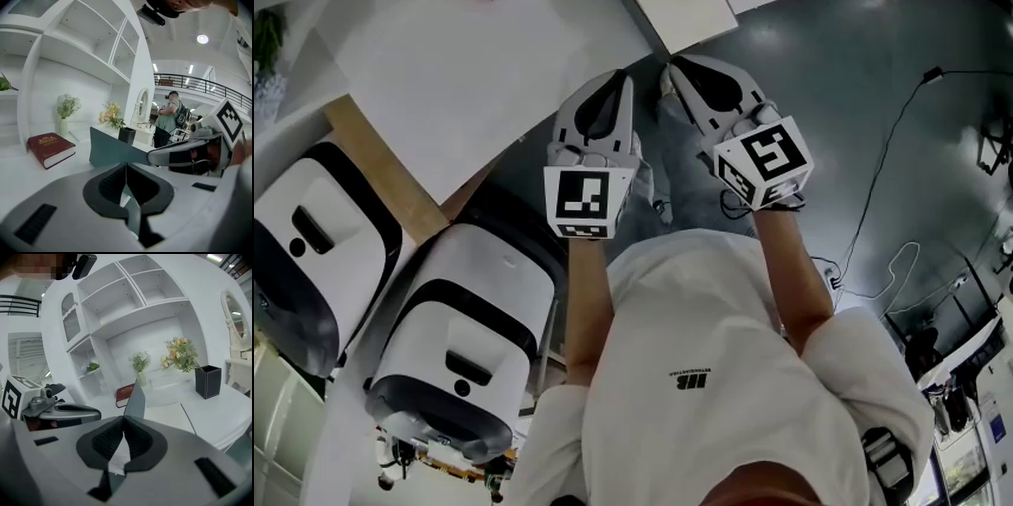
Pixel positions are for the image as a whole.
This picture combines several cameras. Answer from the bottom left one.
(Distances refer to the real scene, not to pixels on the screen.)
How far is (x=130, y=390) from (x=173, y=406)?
0.930ft

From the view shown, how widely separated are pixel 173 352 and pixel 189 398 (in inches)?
8.73

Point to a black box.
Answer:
(208, 381)

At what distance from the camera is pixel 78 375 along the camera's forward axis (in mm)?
577

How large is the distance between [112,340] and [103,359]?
0.240 meters

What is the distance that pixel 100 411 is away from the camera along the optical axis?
1.440 feet

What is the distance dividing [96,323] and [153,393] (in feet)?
2.313

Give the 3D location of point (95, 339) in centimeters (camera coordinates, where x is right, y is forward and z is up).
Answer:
(-22.1, 48.5, 29.3)

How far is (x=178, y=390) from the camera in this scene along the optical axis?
36.1 cm

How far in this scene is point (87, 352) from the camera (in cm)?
71.3

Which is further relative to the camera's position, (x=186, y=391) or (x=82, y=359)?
(x=82, y=359)

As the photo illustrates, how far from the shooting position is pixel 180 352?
28.4cm

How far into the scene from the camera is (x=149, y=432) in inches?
2.47

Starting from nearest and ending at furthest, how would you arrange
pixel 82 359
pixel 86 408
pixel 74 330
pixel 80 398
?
pixel 86 408 → pixel 74 330 → pixel 82 359 → pixel 80 398

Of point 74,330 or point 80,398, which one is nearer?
point 74,330

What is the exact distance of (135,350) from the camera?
2.036 ft

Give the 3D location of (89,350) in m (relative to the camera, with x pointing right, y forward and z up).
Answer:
(-0.368, 0.694, 0.302)

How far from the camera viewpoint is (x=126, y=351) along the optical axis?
0.644 m
